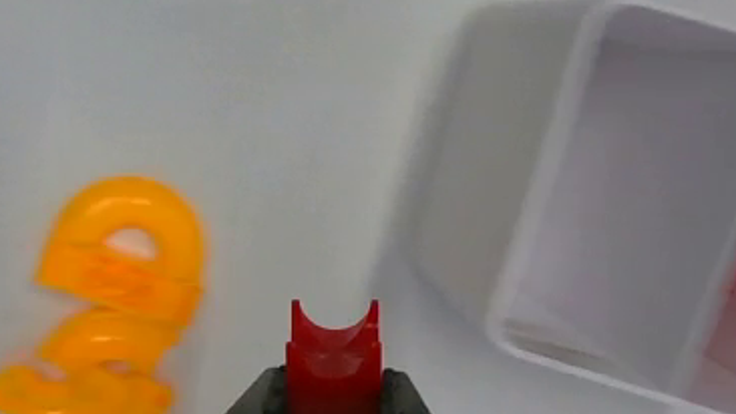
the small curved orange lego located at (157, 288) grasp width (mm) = 44
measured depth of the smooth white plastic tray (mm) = 248
